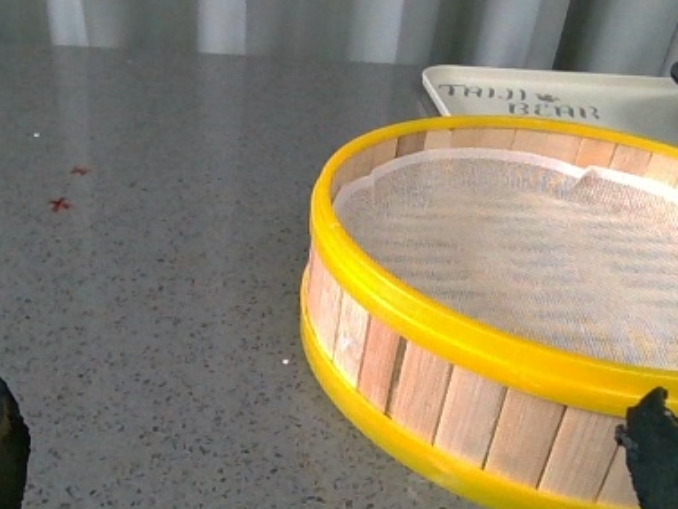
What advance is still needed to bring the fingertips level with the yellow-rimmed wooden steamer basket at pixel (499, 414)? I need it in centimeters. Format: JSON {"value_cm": 9.5}
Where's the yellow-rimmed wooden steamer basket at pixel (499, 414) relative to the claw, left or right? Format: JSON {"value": "right"}
